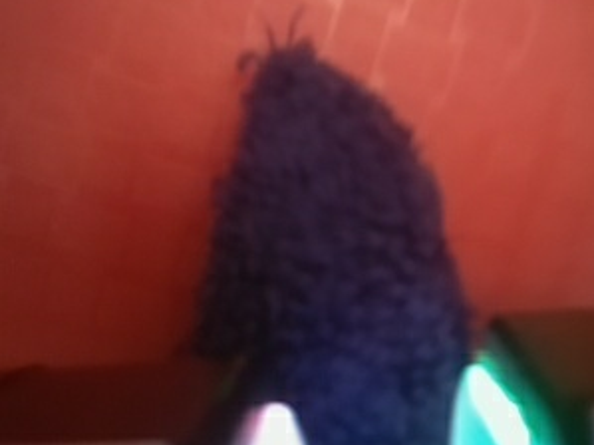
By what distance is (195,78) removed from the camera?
0.100 metres

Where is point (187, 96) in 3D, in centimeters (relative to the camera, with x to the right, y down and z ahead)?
(-1.7, -1.9, 10.1)

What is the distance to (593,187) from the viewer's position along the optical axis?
102mm

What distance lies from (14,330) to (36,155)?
0.027 metres

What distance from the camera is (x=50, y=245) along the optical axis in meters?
0.104

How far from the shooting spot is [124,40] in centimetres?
10.0

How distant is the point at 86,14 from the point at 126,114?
0.016 metres

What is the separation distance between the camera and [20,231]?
104mm

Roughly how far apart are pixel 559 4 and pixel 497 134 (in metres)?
0.023

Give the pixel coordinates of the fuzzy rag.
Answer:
(332,263)

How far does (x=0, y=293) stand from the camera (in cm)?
10.5

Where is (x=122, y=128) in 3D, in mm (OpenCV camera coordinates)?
(-26, -14, 102)

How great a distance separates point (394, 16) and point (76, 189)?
0.181 feet

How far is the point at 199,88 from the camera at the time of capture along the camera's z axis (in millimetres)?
101

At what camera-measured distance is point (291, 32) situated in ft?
0.325
